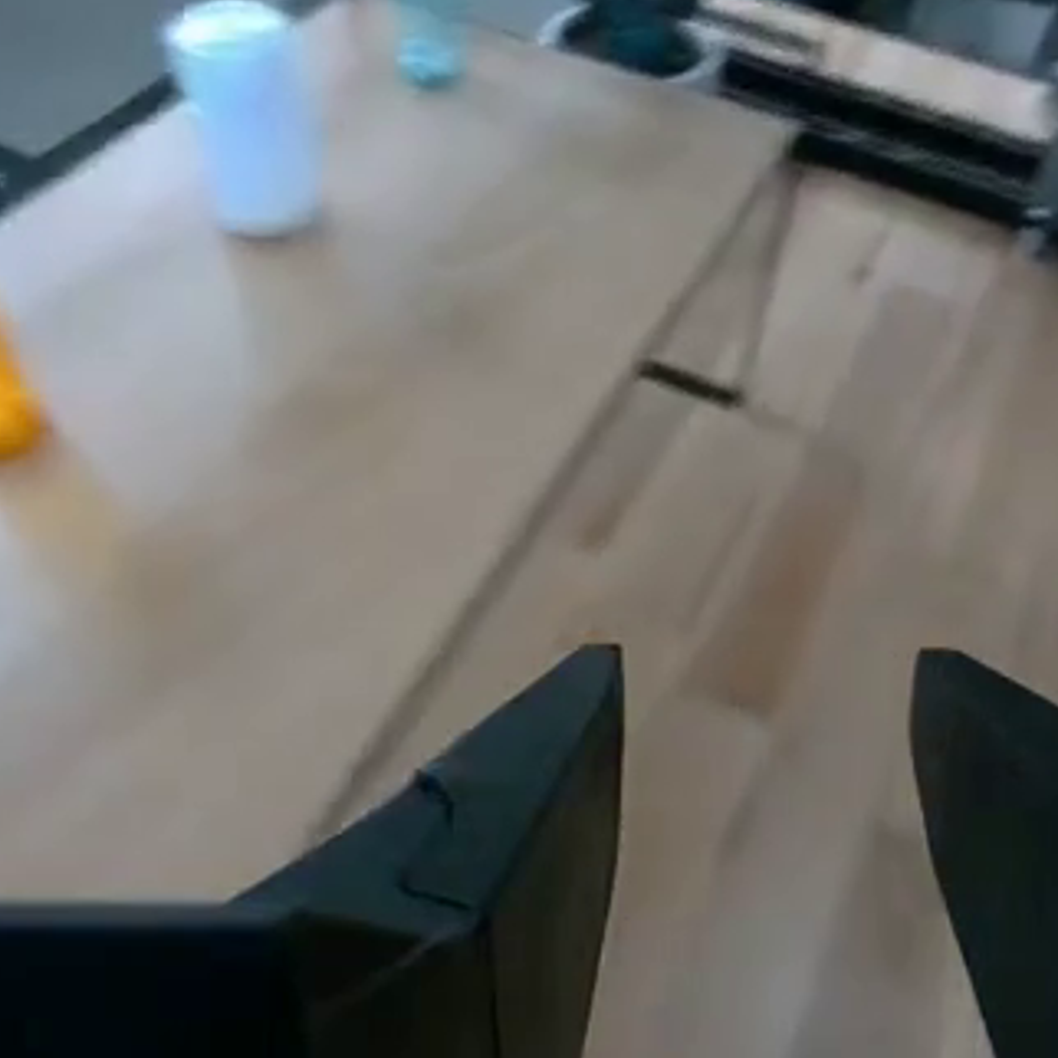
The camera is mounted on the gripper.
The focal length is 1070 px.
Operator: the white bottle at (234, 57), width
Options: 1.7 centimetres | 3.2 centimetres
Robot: 3.2 centimetres
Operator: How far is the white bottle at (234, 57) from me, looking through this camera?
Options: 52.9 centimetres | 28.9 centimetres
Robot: 28.9 centimetres
